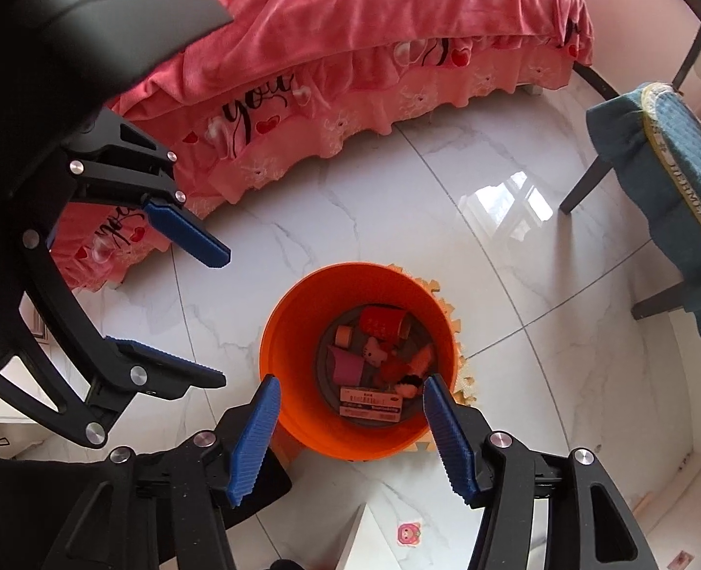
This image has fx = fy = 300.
The estimated depth of the spot at (292, 427) from the camera is 28.5 cm.
The camera is separated from the spot at (448, 202) by 69.4 cm.
The distance of the spot at (103, 342) from the spot at (535, 324) is about 71.2 cm.
Ranking the spot at (535, 324) and the spot at (103, 342) by depth, the farther comes out as the spot at (535, 324).
The estimated distance from the spot at (235, 377) to the spot at (448, 202) is 66.9 cm.
The depth of the spot at (238, 245) is 76.2 cm.
From the viewpoint of this photo, the spot at (102, 350) is 7.1 cm away.
The camera is separated from the spot at (235, 377) by 66.4 cm.
